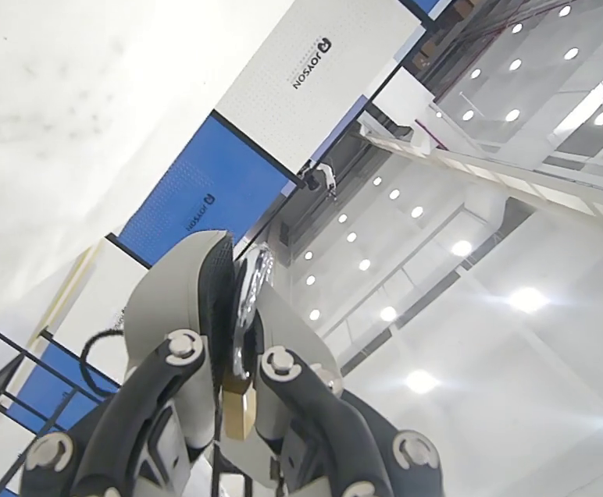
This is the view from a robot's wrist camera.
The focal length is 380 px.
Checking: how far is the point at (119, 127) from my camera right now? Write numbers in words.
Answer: Twenty-six centimetres.
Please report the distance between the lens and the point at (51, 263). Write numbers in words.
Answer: Thirty-seven centimetres.
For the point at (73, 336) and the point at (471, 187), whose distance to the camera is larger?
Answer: The point at (471, 187).
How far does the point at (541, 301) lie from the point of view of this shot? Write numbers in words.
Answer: Eight hundred thirty-six centimetres.
